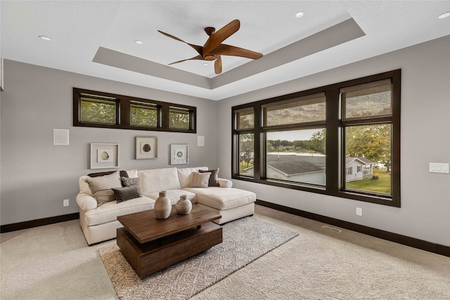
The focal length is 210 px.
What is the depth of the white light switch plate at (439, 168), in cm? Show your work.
Endpoints: (428, 167), (449, 168)
Physical span ≈ 26.3 cm
Apparent span = √((449 - 428)² + (168 - 167)²) = 21 px
Distance from the camera = focal length × physical span / apparent span = 210 × 26.3 / 21 = 263.0 cm
